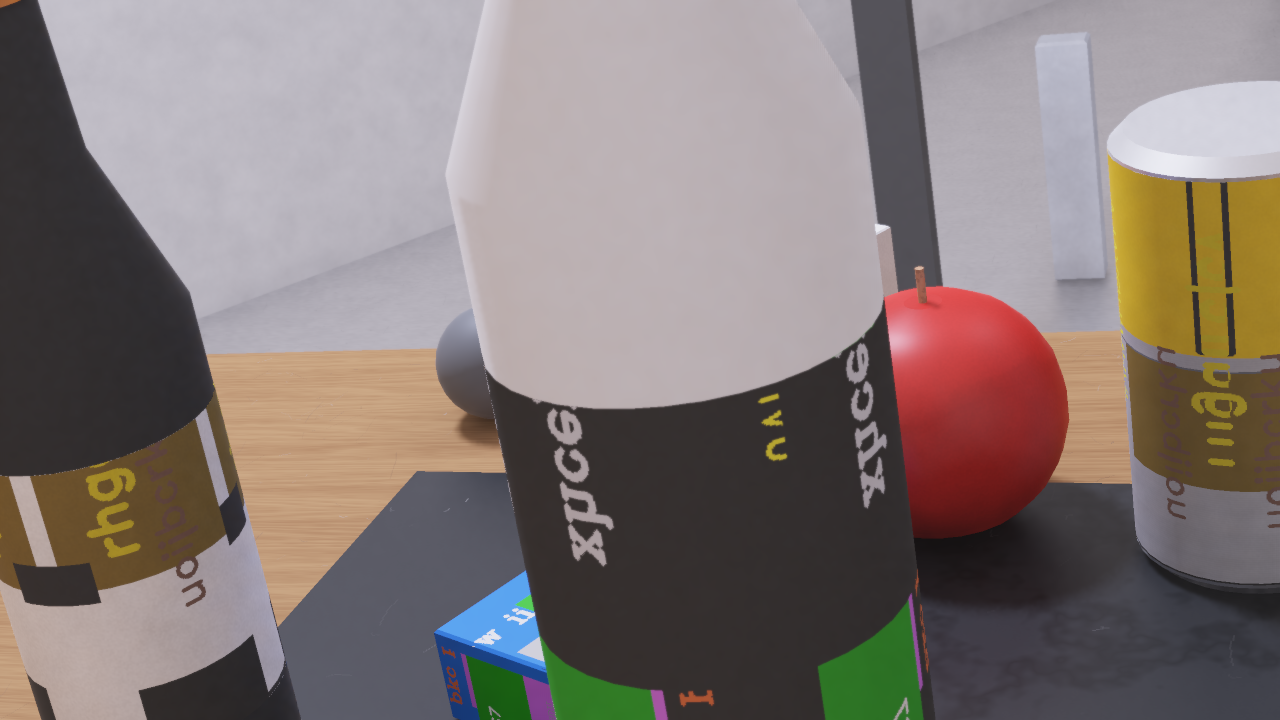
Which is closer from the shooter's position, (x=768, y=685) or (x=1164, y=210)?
(x=768, y=685)

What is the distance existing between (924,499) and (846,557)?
200mm

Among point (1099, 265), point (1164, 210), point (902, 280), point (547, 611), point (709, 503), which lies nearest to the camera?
point (709, 503)

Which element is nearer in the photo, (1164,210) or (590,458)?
(590,458)

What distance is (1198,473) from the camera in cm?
54.9

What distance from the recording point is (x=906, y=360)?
58.0 centimetres

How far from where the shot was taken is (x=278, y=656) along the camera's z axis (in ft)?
1.71

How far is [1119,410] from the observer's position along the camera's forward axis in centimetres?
67.2

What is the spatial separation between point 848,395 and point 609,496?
0.05m

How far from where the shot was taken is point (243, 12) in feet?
10.83

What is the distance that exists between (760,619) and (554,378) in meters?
0.06

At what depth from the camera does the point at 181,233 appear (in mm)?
3333

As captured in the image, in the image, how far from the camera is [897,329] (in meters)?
0.59

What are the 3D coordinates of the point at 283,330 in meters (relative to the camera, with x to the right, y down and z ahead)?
(-0.549, -0.045, 3.278)

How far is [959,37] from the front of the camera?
4.16 m

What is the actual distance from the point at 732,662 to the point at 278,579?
11.81 inches

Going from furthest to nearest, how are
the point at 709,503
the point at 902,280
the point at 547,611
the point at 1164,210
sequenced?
the point at 902,280 > the point at 1164,210 > the point at 547,611 > the point at 709,503

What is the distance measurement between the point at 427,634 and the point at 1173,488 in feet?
0.70

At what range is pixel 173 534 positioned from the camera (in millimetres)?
483

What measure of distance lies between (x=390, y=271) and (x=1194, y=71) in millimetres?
1451

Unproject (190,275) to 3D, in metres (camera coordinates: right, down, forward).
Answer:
(-0.709, -0.133, 3.359)

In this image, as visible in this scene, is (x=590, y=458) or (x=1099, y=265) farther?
(x=1099, y=265)

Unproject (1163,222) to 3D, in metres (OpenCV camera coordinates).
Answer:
(0.129, -0.034, 0.526)
